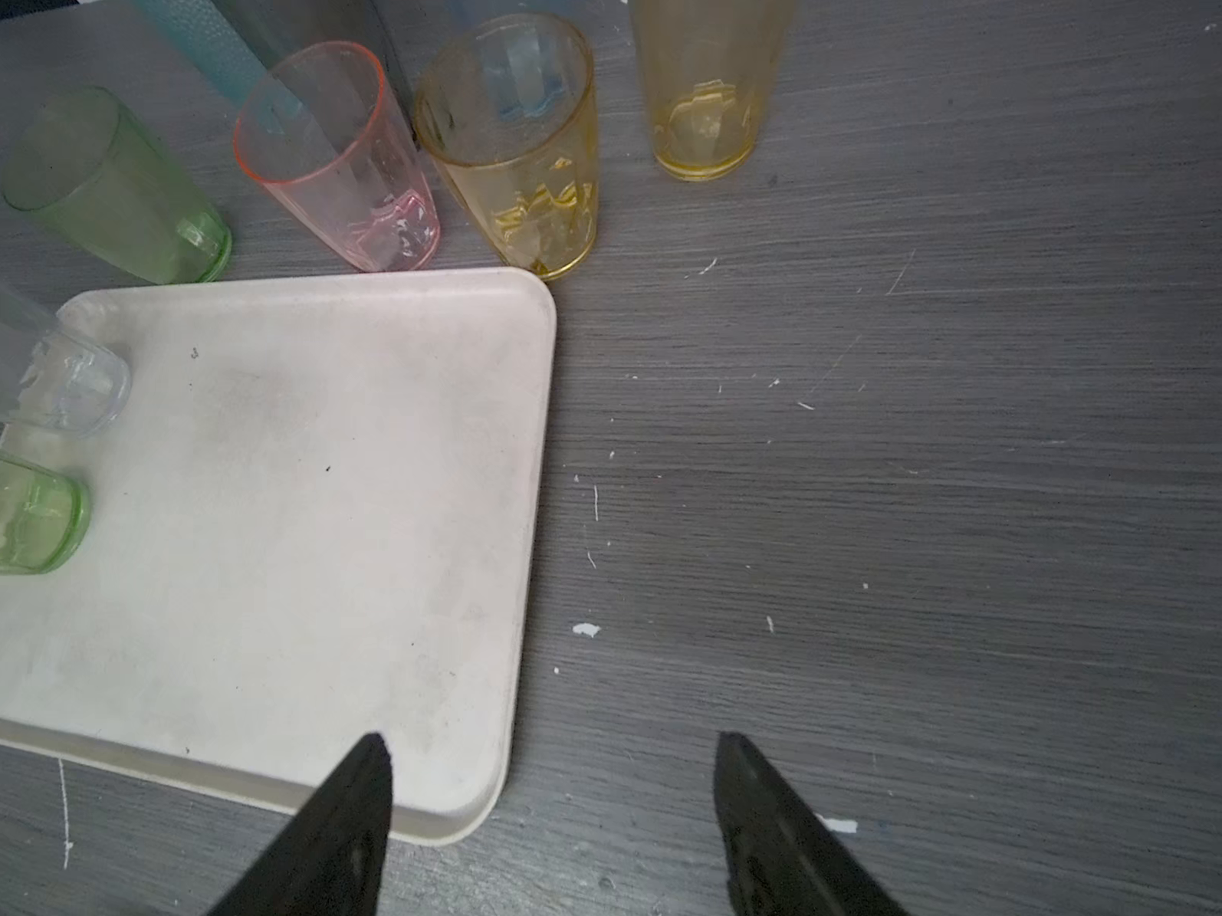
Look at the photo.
What is the depth value of the tray?
Answer: approx. 27.9 cm
What gripper opening do I need for the tall green tumbler @ 92,182?
Answer: approx. 7.4 cm
What's the spatial distance between the tall green tumbler @ 92,182 and the tray @ 281,604?
Answer: approx. 23.8 cm
